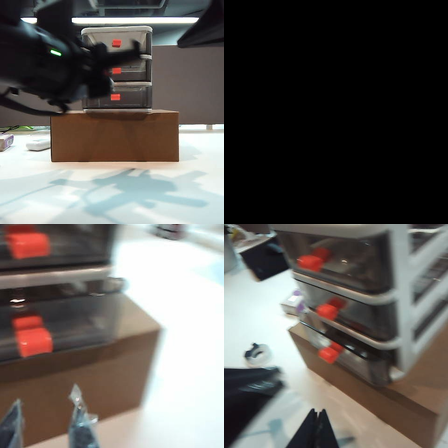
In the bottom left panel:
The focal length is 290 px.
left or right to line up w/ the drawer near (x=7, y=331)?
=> left
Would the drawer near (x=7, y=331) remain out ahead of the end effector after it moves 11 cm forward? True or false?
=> false
